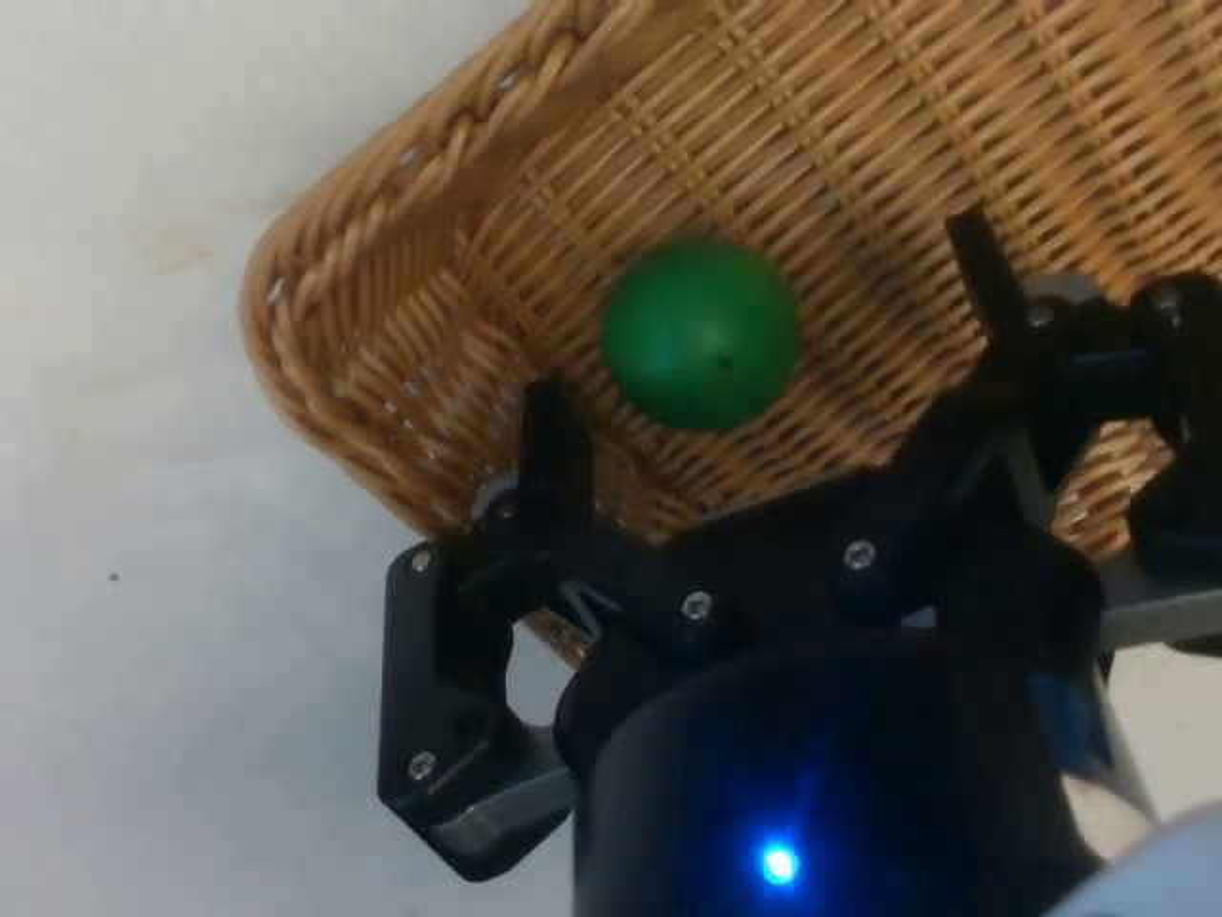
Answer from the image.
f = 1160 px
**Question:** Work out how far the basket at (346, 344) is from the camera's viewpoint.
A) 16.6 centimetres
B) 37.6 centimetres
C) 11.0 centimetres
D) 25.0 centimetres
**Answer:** D

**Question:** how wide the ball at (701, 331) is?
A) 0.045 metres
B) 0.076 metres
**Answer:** A

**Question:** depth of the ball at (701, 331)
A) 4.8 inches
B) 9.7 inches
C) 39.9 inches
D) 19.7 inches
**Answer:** B

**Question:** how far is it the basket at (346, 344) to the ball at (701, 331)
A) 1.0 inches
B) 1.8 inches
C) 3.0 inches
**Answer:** C

